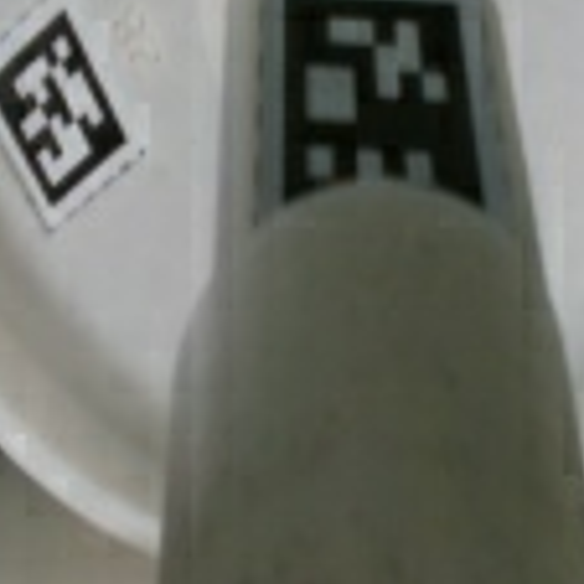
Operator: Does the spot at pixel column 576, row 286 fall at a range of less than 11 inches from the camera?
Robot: yes
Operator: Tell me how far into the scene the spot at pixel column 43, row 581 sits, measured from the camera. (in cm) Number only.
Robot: 19.1
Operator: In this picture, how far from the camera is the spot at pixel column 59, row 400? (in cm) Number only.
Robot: 17.5
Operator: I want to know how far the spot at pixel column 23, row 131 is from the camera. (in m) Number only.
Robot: 0.161
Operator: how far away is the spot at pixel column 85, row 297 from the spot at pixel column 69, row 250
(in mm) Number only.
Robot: 7
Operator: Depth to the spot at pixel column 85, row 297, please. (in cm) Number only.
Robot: 17.5
